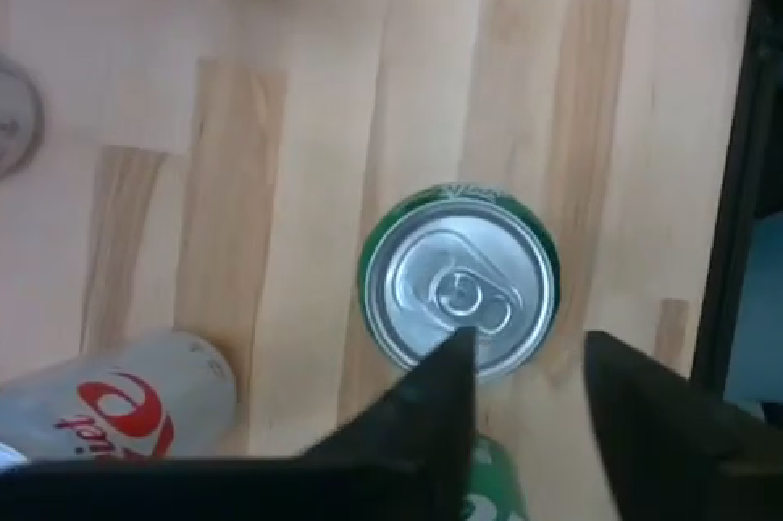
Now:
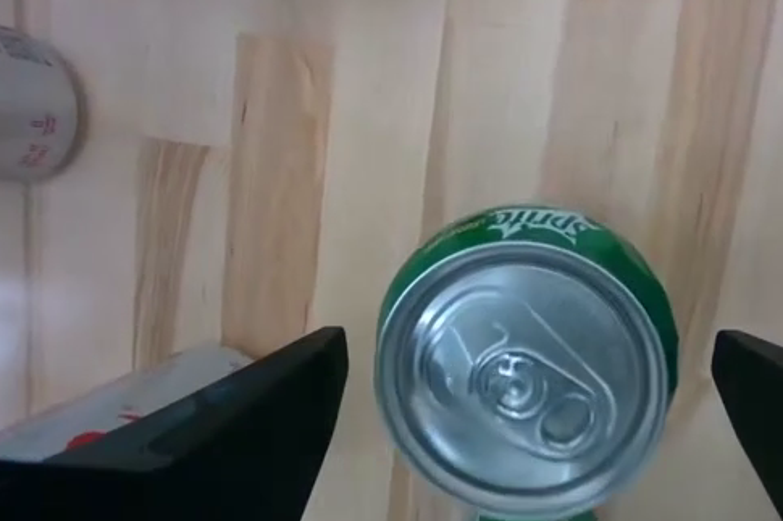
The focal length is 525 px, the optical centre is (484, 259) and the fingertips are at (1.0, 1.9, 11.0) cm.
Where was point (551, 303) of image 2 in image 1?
[483, 240]
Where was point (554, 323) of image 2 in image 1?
[485, 252]
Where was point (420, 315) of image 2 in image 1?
[395, 251]
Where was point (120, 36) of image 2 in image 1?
[82, 54]
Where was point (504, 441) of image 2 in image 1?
[452, 330]
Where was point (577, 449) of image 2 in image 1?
[499, 333]
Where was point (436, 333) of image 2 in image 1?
[406, 261]
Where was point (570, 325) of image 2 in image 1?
[496, 253]
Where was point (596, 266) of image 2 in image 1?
[512, 216]
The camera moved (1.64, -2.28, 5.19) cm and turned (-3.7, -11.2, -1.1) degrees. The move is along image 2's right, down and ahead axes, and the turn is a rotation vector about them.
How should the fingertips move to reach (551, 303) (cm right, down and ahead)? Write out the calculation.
Match in image 1: (483, 240)
Lens distortion: small
Without the rotation = (483, 240) rotated by (3.7, 11.2, 1.1) degrees = (588, 206)
Disparity in y = 206 - 303 = -97 px
Pixels from centre = 206 - 259 = -53 px
Depth = (focal length * move down - pixels from centre * move ahead) / disparity = (525 * (-2.28) - (-53) * 5.19) / (-97) = (-1197 - (-275.07)) / (-97) = -921.93 / (-97) = 9.5 cm
Right of the camera = (x - centre x) * depth / focal length = (551 - 484) * 9.5 / 525 = 1.2 cm
Down from the camera = (y - centre y) * depth / focal length = (303 - 259) * 9.5 / 525 = 0.8 cm
From the fingertips = (right, down, depth) - fingertips = (1.2, 0.8, 9.5) - (1.0, 1.9, 11.0) = (0.2, -1.1, -1.5) cm
Between the fingers? maybe
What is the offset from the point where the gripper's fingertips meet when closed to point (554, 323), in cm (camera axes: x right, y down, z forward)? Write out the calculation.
Match in image 1: (485, 252)
Lens distortion: small
Without the rotation = (485, 252) rotated by (3.7, 11.2, 1.1) degrees = (590, 218)
Disparity in y = 218 - 323 = -105 px
Pixels from centre = 218 - 259 = -41 px
Depth = (focal length * move down - pixels from centre * move ahead) / disparity = (525 * (-2.28) - (-41) * 5.19) / (-105) = (-1197 - (-212.79)) / (-105) = -984.21 / (-105) = 9.4 cm
Right of the camera = (x - centre x) * depth / focal length = (554 - 484) * 9.4 / 525 = 1.3 cm
Down from the camera = (y - centre y) * depth / focal length = (323 - 259) * 9.4 / 525 = 1.1 cm
From the fingertips = (right, down, depth) - fingertips = (1.3, 1.1, 9.4) - (1.0, 1.9, 11.0) = (0.3, -0.8, -1.6) cm
Between the fingers? maybe
